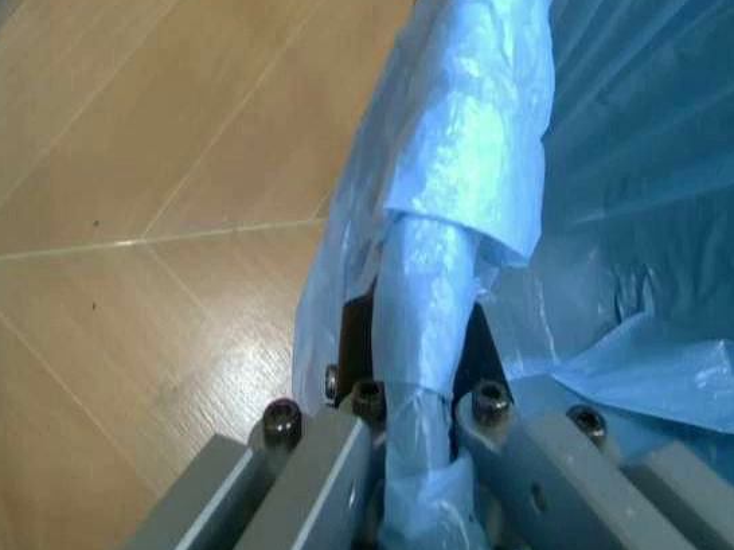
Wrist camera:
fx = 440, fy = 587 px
estimated depth of the surface at <706, 275> ... 21.4 cm
estimated depth of the surface at <270, 281> ... 50.8 cm
estimated depth of the surface at <53, 295> ... 48.3 cm
